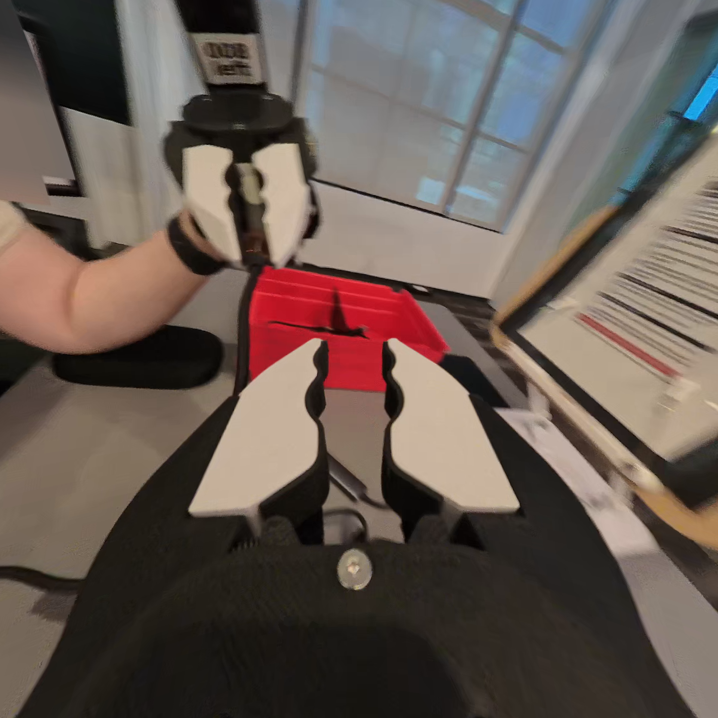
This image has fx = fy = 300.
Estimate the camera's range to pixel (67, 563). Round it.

0.2 metres

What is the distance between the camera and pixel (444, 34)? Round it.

2.2 metres

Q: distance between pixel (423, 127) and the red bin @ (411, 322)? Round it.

2.8 metres

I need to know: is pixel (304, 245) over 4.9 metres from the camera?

no

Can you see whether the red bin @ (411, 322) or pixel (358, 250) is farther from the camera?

pixel (358, 250)

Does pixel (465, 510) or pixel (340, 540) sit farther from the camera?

pixel (340, 540)

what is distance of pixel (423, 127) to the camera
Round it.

2.6 metres

